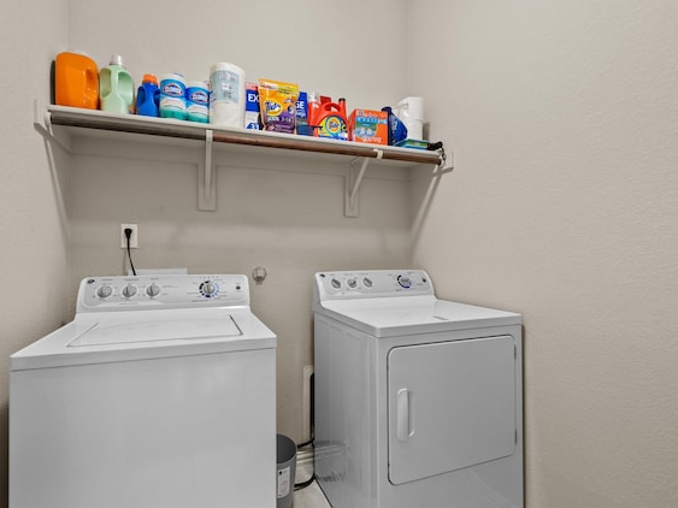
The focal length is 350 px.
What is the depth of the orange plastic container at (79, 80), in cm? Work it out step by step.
Endpoints: (76, 52), (76, 107)
Physical span ≈ 21.9 cm
Span in pixels = 107 - 52 = 55 px
Distance from the camera = focal length · physical span / span in pixels = 350 · 21.9 / 55 = 139.4 cm
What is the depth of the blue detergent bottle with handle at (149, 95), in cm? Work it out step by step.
Endpoints: (148, 73), (147, 116)
Physical span ≈ 18.3 cm
Span in pixels = √((148 - 147)² + (116 - 73)²) = 43 px
Distance from the camera = focal length · physical span / span in pixels = 350 · 18.3 / 43 = 149.0 cm
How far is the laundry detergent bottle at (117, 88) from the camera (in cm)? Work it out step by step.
Endpoints: (117, 55), (117, 114)
Physical span ≈ 25.0 cm
Span in pixels = 114 - 55 = 59 px
Distance from the camera = focal length · physical span / span in pixels = 350 · 25.0 / 59 = 148.3 cm
